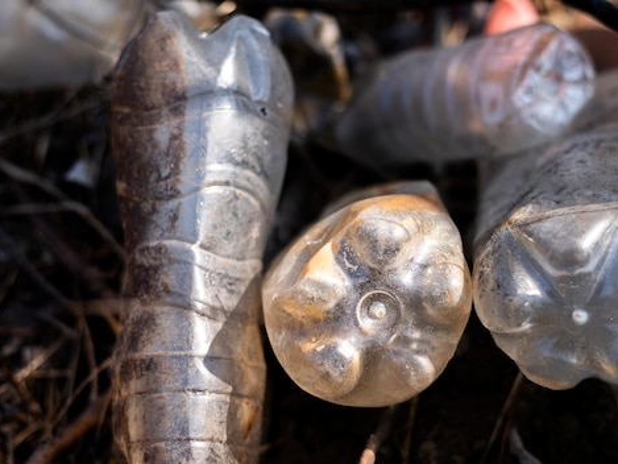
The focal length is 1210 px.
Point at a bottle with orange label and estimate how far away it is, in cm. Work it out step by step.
Pixel: (468, 99)
Opposite edges: (336, 131), (592, 67)
Size in the image = √((592 − 336)² + (131 − 67)²) = 264 px
Actual size ≈ 11.3 cm
Depth = focal length × actual size ÷ size in the image = 1210 × 11.3 ÷ 264 = 51.8 cm
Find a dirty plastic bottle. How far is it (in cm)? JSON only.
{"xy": [589, 243], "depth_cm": 41.6}
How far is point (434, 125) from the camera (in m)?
0.540
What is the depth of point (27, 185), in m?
0.566
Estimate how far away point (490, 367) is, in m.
0.492
